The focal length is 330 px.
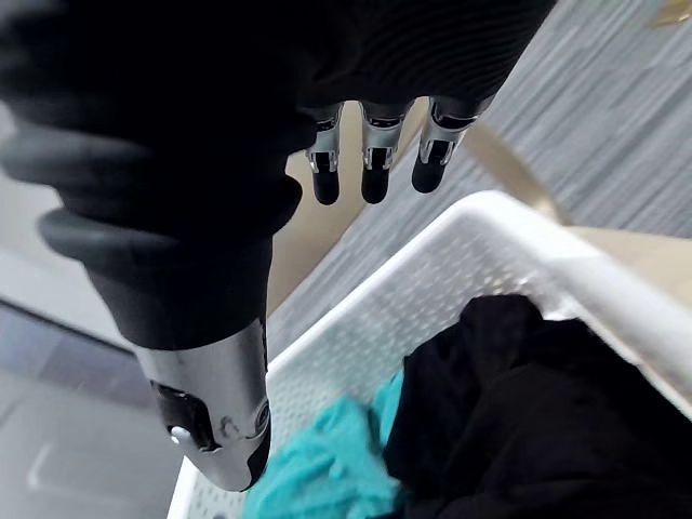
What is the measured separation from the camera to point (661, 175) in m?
0.632

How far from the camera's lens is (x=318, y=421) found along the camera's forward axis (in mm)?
269

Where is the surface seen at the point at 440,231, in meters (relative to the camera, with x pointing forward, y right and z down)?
(0.220, 0.070, -0.027)

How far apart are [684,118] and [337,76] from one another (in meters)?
0.959

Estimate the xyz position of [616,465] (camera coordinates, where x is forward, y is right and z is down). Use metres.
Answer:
(0.096, 0.083, 0.058)

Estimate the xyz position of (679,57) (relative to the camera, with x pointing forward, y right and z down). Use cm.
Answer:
(71.1, 78.2, -49.1)

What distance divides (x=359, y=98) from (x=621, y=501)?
0.128 m

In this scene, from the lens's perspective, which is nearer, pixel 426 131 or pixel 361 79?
pixel 361 79

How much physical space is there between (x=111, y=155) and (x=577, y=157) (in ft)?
3.335

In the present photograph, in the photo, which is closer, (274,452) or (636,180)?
(274,452)

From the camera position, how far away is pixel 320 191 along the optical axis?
0.165 metres

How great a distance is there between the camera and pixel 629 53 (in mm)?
825

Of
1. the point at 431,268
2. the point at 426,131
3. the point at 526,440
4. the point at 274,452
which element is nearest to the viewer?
the point at 526,440

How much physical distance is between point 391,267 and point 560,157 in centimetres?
86.3

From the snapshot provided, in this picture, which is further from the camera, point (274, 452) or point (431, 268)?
point (274, 452)

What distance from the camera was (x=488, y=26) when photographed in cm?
6.5

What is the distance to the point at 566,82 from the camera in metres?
0.957

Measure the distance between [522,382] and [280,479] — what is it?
22.1cm

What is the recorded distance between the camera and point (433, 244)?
222mm

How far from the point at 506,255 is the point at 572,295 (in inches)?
2.24

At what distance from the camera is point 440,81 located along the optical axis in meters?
0.079

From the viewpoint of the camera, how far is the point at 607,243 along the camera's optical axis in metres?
0.209

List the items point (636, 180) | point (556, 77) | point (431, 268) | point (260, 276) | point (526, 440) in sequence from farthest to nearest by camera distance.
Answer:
point (556, 77) > point (636, 180) > point (431, 268) > point (526, 440) > point (260, 276)
